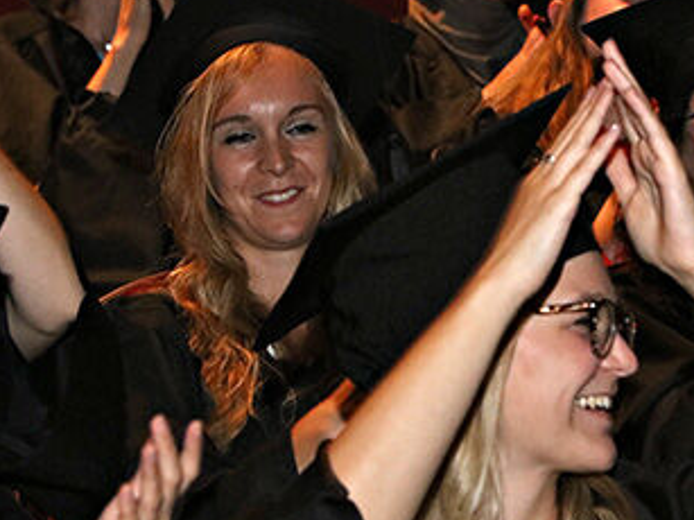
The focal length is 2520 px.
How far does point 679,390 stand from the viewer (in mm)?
4974

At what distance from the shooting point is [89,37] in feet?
21.9

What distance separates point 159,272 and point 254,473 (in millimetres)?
1359

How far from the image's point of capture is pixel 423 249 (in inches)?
148

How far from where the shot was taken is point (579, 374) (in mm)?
3662

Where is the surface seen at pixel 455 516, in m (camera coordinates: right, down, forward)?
(0.16, 0.37, 3.64)

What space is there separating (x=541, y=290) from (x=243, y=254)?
60.5 inches

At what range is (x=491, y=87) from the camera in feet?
20.1

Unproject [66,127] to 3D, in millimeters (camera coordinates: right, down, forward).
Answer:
(-675, -318, 6213)

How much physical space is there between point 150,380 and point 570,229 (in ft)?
4.32

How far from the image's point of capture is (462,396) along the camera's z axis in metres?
3.38

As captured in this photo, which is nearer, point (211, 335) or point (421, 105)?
point (211, 335)

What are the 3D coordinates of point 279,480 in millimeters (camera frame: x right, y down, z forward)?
(-110, 356, 4076)

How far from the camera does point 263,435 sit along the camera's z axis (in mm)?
4804

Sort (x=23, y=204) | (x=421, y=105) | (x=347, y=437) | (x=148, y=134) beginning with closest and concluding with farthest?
(x=347, y=437) < (x=23, y=204) < (x=148, y=134) < (x=421, y=105)

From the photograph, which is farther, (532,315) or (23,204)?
(23,204)

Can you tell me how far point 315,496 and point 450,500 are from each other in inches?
12.0

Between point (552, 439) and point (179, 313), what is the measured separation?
1.50 metres

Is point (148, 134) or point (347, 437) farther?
point (148, 134)

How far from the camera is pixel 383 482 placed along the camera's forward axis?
11.1ft

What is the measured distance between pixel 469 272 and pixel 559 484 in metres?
0.35

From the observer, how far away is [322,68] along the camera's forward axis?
5.31 metres

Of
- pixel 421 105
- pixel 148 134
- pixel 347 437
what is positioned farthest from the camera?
pixel 421 105
